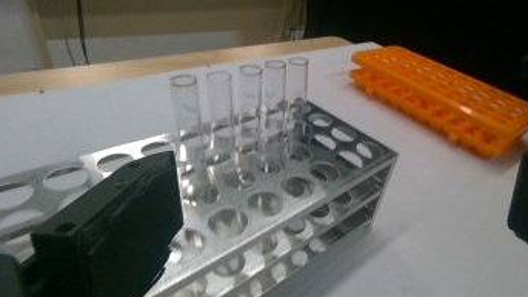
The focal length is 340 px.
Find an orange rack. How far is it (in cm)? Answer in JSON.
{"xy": [482, 117], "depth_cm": 38.3}
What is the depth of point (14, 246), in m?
0.120
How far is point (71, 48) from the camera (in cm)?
134.8
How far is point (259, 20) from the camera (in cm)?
182.7
